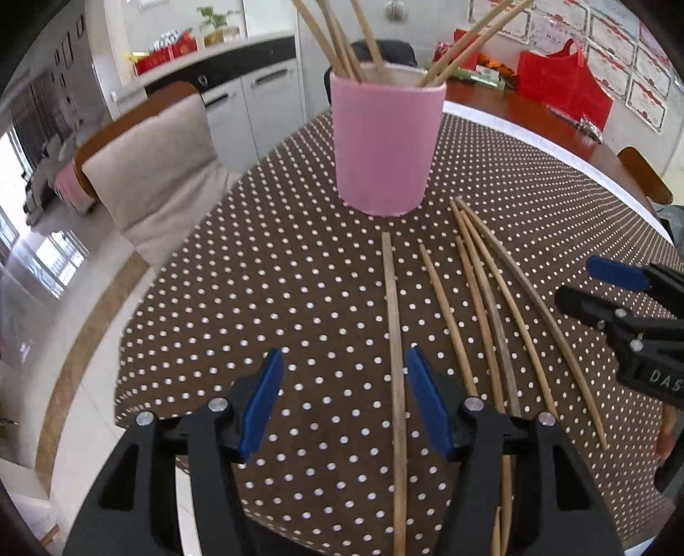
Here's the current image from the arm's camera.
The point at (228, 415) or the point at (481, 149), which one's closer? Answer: The point at (228, 415)
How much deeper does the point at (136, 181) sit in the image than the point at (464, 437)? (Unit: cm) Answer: 40.5 centimetres
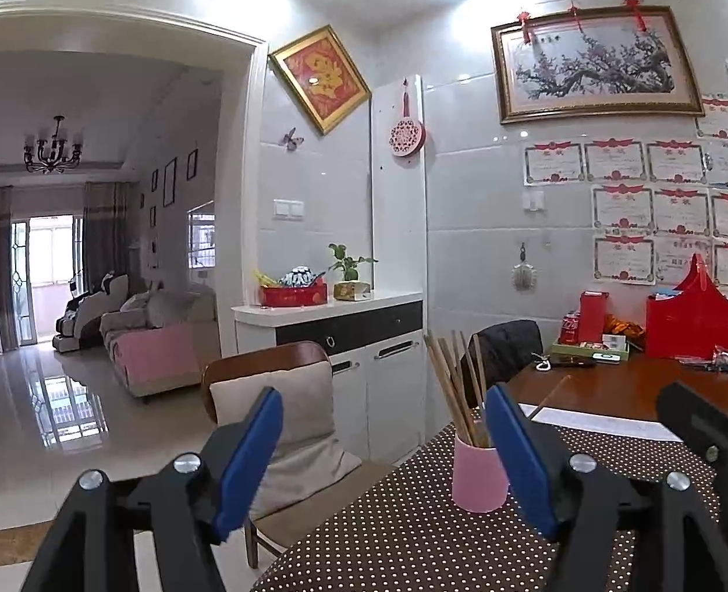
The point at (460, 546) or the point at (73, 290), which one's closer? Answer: The point at (460, 546)
